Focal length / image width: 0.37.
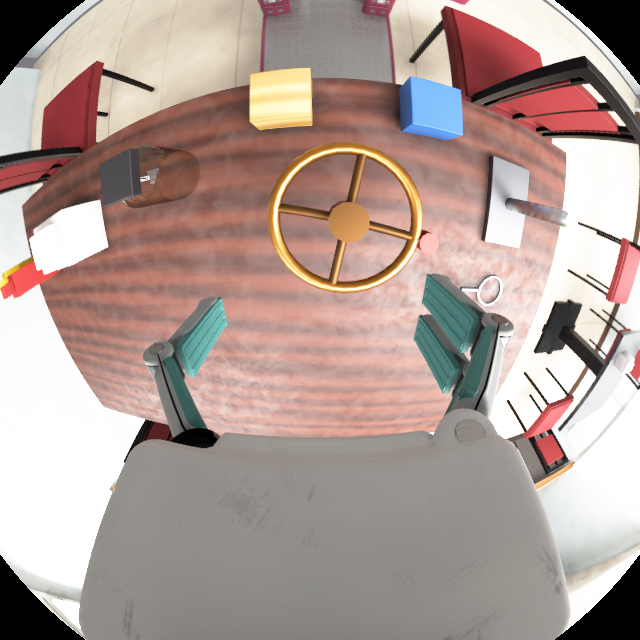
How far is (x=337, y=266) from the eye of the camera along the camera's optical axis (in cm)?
29.7

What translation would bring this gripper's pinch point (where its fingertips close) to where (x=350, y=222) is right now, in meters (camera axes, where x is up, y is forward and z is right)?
(0.105, 0.122, 0.033)

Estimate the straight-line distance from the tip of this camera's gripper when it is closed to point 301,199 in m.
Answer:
0.317

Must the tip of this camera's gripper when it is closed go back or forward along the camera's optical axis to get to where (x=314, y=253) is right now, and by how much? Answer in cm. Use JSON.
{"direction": "forward", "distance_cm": 29.3}

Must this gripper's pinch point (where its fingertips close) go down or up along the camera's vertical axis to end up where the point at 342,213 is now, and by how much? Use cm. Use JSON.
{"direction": "up", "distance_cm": 11.4}

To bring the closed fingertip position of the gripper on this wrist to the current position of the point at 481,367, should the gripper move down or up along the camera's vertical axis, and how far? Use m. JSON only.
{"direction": "down", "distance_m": 0.018}

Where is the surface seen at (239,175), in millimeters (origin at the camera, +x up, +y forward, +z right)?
(251, 347, -140)

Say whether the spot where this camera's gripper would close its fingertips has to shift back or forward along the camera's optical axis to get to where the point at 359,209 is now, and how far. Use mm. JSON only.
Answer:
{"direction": "forward", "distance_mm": 114}

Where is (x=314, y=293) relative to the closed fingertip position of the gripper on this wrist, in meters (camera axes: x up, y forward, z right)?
(0.047, 0.334, -0.012)

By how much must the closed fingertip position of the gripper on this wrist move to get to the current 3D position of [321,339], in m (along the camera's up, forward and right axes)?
(-0.047, 0.390, 0.002)

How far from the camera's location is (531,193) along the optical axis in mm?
325

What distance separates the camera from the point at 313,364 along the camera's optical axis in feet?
1.831

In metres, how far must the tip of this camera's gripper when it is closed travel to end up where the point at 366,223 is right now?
0.169

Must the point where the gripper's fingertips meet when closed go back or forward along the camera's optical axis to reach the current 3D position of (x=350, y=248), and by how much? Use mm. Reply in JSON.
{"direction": "forward", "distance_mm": 287}

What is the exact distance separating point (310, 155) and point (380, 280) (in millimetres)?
179

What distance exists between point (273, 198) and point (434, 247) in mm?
208

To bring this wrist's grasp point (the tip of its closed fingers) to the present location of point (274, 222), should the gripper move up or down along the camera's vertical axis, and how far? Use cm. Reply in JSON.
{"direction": "up", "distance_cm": 11.2}

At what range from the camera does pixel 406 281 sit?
1.471 ft

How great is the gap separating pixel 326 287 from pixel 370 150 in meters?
0.182

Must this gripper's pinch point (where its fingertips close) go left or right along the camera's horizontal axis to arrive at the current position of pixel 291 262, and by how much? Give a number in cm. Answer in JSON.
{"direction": "left", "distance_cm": 3.7}
